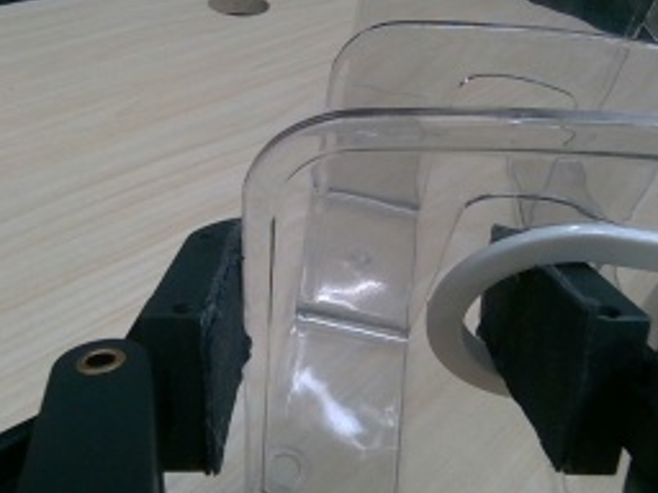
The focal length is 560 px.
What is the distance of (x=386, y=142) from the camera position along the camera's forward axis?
0.265 ft

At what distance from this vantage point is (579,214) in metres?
0.086

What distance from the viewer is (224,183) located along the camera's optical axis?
28.2cm

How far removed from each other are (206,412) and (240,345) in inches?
0.73

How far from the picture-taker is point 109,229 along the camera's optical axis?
0.251 meters

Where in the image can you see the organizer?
(494,83)

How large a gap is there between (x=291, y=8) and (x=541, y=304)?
0.426 meters

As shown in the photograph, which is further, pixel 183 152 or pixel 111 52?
pixel 111 52

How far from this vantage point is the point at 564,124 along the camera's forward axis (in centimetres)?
7.8

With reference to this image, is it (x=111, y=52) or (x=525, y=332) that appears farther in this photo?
(x=111, y=52)

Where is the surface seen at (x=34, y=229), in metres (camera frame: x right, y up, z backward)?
(-0.132, 0.007, -0.246)

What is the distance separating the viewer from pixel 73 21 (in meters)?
0.395

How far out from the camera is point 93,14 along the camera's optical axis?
40.5cm

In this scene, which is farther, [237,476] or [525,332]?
[237,476]

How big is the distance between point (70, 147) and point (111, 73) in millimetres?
83

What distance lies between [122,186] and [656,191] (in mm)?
244

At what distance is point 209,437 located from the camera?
0.248ft

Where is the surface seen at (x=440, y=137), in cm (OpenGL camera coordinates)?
(1.6, 1.6, -8.0)
